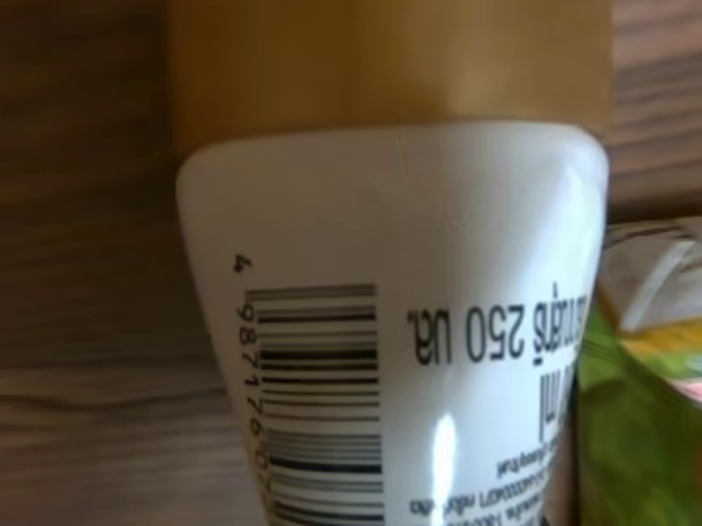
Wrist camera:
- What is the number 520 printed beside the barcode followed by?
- The number there is 250, not 520.
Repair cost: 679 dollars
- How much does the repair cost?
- The repair costs 679 dollars.
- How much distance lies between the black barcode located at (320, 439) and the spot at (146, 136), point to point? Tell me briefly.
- The distance is about 108mm.
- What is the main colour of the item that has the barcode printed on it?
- White
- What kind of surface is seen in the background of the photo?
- It is a brown surface with a wood-grain look.
